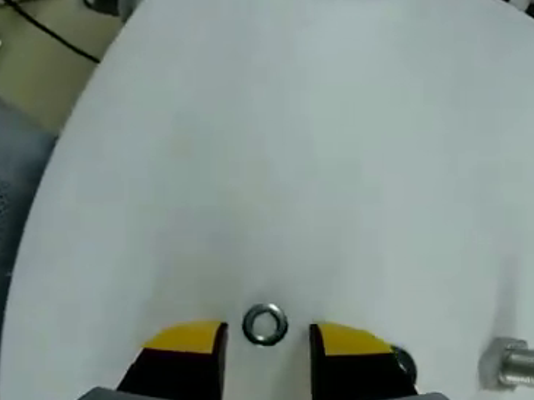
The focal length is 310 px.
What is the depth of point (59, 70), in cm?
112.3
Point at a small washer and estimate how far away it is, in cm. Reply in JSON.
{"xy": [264, 324], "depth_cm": 12.1}
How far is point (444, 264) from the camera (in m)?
0.127
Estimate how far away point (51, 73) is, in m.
1.120
